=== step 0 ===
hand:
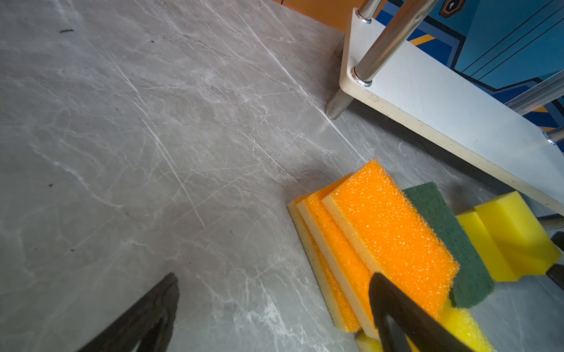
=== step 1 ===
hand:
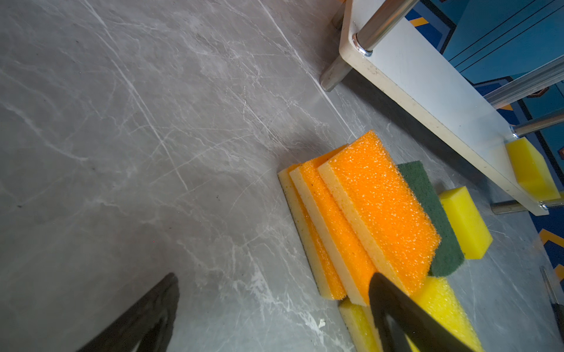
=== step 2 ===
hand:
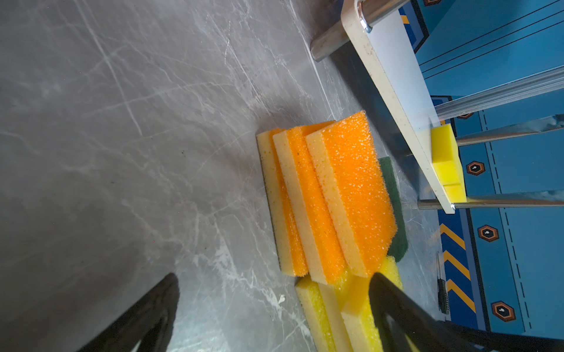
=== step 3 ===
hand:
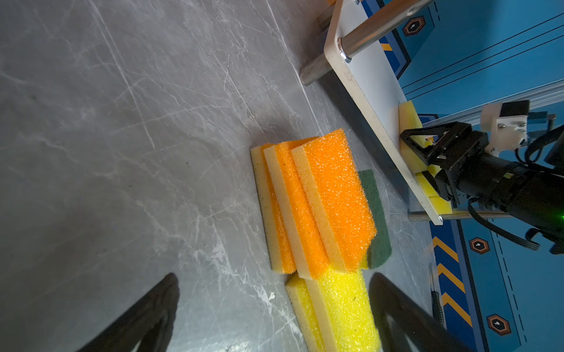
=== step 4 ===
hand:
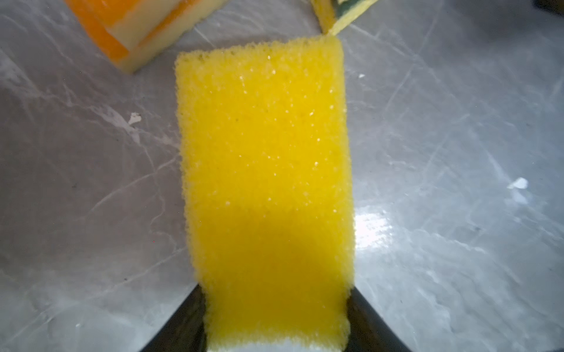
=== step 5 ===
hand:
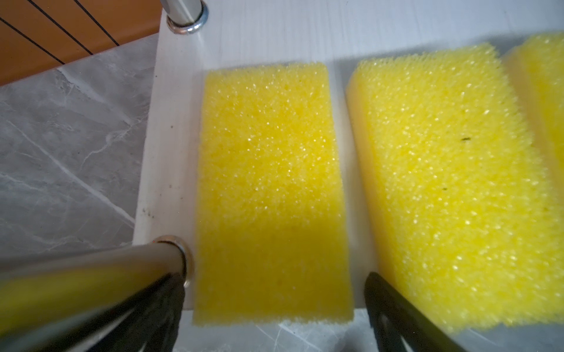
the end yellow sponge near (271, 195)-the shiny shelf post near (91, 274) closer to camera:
the shiny shelf post
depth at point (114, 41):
9.7 inches
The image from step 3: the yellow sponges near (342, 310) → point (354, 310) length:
1.0 inches
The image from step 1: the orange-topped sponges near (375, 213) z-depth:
6.1 inches
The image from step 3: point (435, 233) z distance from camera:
27.8 inches
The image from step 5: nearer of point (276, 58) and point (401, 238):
point (401, 238)
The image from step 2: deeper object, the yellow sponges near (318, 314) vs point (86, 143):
the yellow sponges near (318, 314)
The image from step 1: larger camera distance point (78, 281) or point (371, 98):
point (371, 98)
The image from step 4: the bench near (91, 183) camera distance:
4.6 inches
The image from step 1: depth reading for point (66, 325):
4.3 inches
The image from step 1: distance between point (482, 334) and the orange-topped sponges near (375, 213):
11.7 inches
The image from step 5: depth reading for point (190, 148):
4.7 inches
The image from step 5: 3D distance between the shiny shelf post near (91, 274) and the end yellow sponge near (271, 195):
2.5 inches
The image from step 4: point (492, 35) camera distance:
4.8 inches
